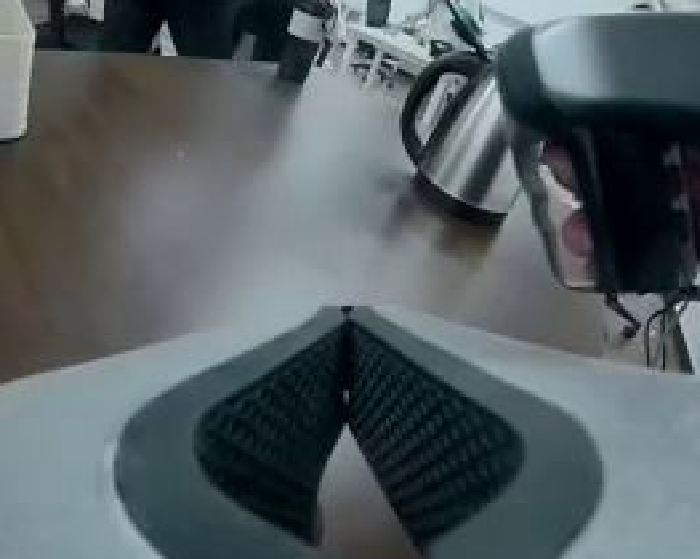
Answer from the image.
Let me know the depth of the surface at (208, 227). A rough figure will do. Spell it out.
Answer: Three hundred forty-eight millimetres.
Give me the range from the camera to the surface at (83, 54). A rough figure will do. Spell it out.
Answer: Five hundred two millimetres.
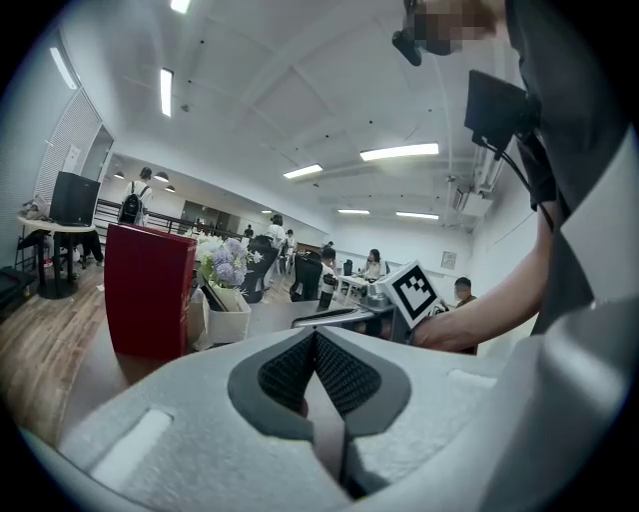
Let me know the depth of the surface at (329, 322). A rough figure will do. Spell it out.
Answer: One hundred seventy-four millimetres.
Give me the range from the camera to the surface at (286, 313). A rough figure will do. Spell it out.
Answer: Six hundred ninety-nine millimetres.
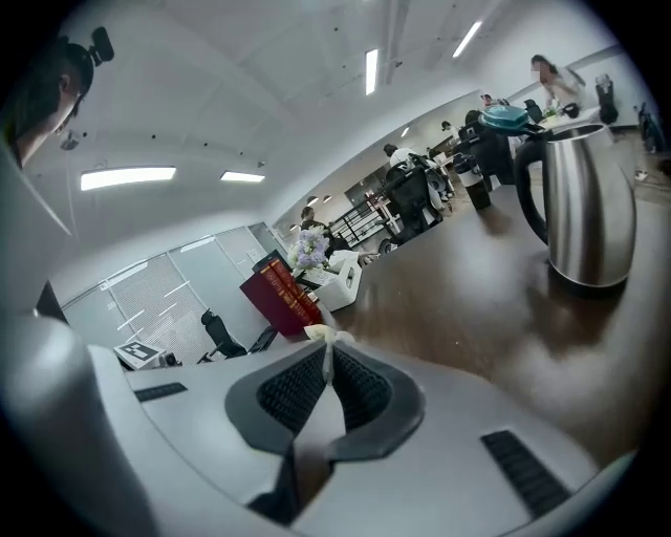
Let me know the depth of the surface at (420, 329). A rough figure will do. Spell it out.
Answer: Two hundred sixty-four millimetres.
Give me the range from the camera to the surface at (238, 132). A rough figure will do. Spell it out.
Answer: Two thousand three hundred sixty millimetres.
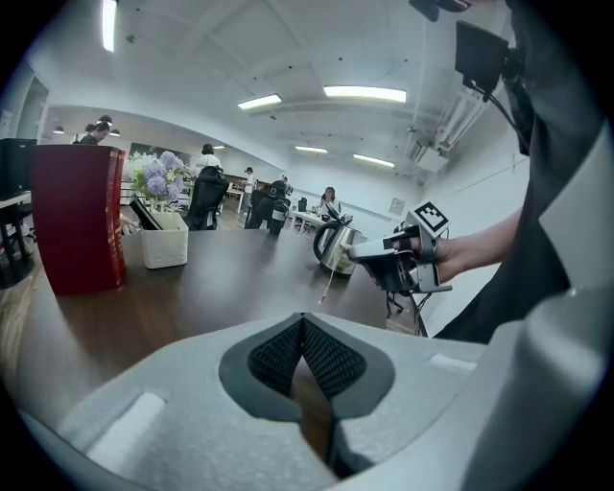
Let me know the depth of the surface at (199, 142). A rough figure will do. Spell it out.
Answer: Three thousand two hundred sixty-five millimetres.
Give me the range from the camera to the surface at (287, 146). A rough figure will do. Spell it out.
Answer: Five thousand one hundred ninety-three millimetres.
